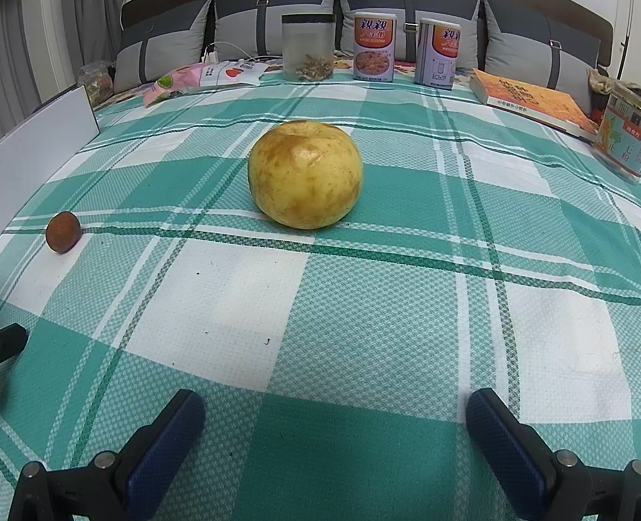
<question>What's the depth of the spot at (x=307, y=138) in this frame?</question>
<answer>0.143 metres</answer>
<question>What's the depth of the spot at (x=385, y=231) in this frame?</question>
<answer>0.171 metres</answer>
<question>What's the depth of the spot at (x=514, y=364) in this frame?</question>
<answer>0.109 metres</answer>
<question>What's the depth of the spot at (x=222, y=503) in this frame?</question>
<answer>0.078 metres</answer>
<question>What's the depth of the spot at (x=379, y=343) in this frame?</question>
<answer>0.122 metres</answer>
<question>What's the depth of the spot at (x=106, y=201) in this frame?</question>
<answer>0.224 metres</answer>
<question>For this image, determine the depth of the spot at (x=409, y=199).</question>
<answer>0.192 metres</answer>
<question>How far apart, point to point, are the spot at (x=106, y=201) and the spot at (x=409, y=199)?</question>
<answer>0.247 metres</answer>
